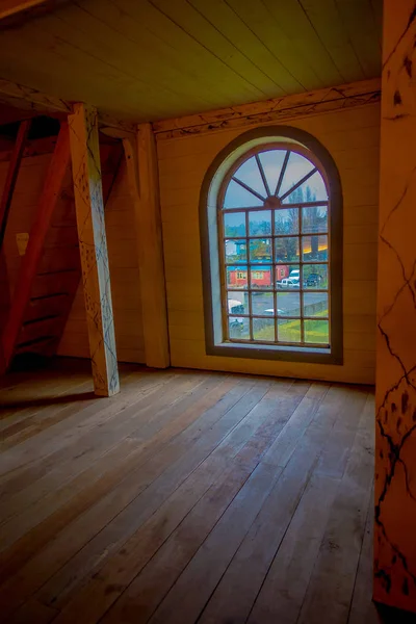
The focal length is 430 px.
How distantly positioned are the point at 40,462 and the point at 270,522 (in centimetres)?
143

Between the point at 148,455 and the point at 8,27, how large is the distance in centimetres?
236

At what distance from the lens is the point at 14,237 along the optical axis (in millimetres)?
4977

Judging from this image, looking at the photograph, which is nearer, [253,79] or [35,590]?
[35,590]

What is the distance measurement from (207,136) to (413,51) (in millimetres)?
2812

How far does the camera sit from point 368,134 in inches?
128

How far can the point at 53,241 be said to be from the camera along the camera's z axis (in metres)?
4.33

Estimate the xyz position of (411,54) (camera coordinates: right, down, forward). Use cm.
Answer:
(56, -71, 119)

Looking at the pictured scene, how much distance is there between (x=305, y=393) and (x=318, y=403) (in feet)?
0.71

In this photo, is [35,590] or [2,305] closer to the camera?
[35,590]

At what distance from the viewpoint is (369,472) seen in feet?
7.36

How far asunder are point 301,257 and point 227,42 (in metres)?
1.87

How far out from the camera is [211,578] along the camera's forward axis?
160 cm

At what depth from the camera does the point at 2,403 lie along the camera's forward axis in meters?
3.60

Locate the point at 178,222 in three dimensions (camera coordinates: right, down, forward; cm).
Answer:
(-28, -85, 406)

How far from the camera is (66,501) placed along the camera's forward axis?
213 cm

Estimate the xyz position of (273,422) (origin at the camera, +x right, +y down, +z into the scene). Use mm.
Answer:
(445, 759, 2936)

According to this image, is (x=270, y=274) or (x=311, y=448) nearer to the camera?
(x=311, y=448)

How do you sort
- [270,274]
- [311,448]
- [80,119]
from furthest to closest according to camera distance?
1. [270,274]
2. [80,119]
3. [311,448]

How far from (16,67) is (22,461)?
93.4 inches

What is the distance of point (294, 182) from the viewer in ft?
12.1

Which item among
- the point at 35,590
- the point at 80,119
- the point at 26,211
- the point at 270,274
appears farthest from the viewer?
the point at 26,211

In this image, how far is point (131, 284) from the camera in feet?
14.7
